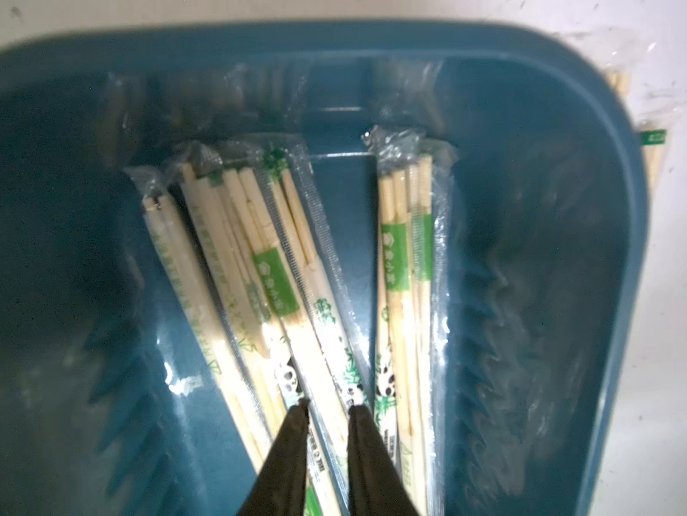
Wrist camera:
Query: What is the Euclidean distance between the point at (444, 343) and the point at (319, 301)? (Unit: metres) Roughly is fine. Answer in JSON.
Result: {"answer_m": 0.07}
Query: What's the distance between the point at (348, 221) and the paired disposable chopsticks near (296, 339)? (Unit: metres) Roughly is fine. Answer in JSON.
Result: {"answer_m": 0.05}
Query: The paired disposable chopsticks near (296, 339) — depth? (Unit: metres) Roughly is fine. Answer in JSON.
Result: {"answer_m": 0.13}
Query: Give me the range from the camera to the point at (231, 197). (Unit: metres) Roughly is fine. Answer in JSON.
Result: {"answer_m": 0.11}
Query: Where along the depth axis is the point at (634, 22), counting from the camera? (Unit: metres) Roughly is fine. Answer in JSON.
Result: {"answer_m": 0.13}
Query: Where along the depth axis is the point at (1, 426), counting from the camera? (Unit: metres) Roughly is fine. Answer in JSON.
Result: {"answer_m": 0.06}
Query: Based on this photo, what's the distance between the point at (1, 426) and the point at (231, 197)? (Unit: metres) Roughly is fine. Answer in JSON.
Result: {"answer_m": 0.08}
